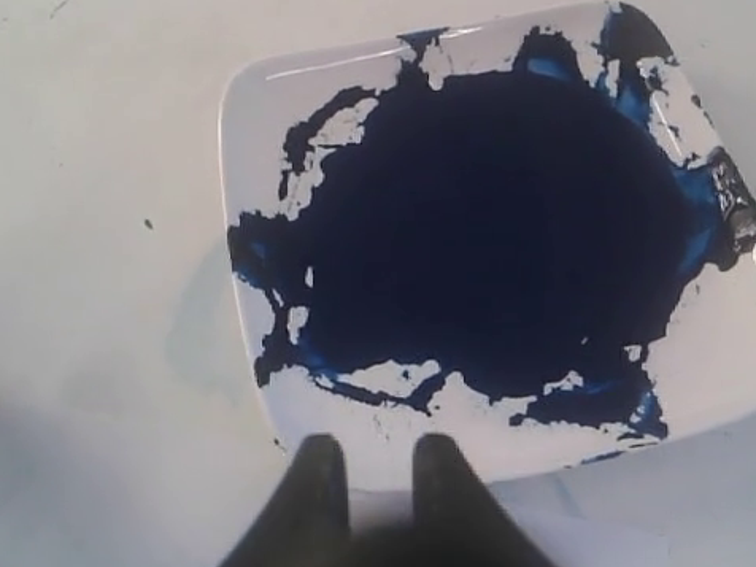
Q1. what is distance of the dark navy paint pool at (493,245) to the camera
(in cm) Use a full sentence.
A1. The camera's distance to the dark navy paint pool at (493,245) comes out to 37.3 cm.

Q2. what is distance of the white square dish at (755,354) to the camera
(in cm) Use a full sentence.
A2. The camera's distance to the white square dish at (755,354) comes out to 32.7 cm.

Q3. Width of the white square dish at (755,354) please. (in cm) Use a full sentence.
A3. The real-world width of the white square dish at (755,354) is close to 24.1 cm.

